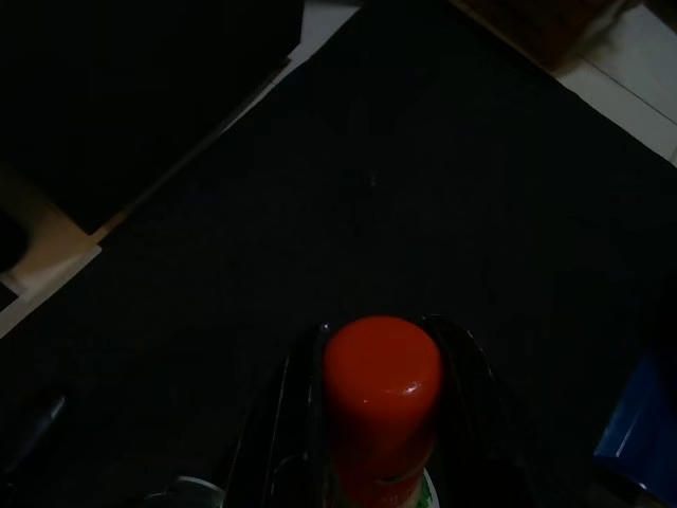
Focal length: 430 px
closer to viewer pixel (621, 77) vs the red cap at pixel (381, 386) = the red cap at pixel (381, 386)
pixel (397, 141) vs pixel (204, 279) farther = pixel (397, 141)
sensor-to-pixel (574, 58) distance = 57.6 centimeters
